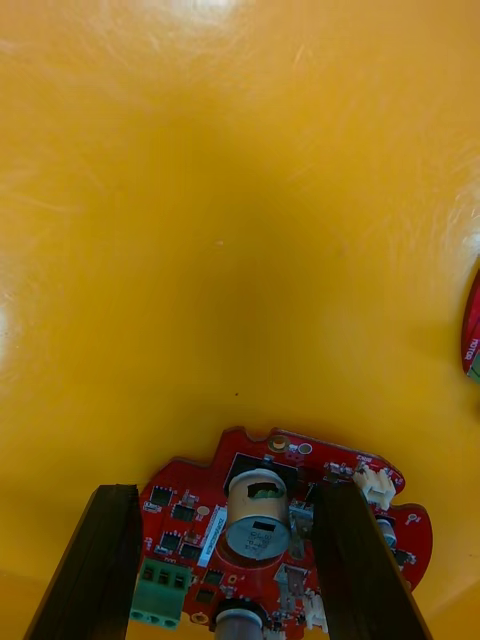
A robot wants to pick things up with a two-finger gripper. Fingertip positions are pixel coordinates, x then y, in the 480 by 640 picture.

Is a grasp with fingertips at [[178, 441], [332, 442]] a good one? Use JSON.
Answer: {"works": false, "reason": "misses"}

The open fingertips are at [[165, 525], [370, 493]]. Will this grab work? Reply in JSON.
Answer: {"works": true}

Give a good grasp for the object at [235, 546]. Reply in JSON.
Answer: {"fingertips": [[191, 503], [332, 501]]}

